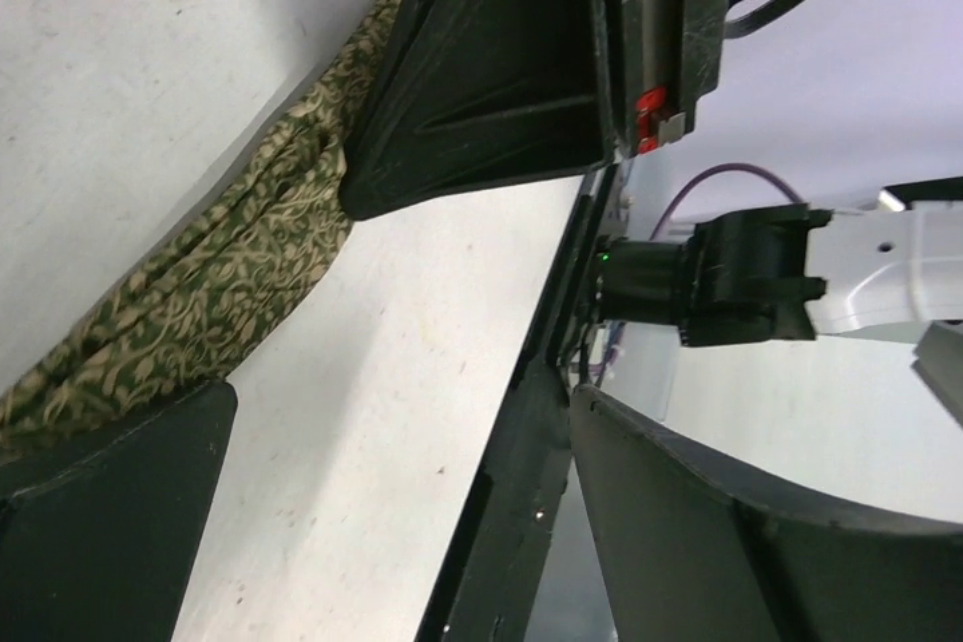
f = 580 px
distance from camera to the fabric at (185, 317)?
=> 13.9 centimeters
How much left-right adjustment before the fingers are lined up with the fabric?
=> left: 5.1 centimeters
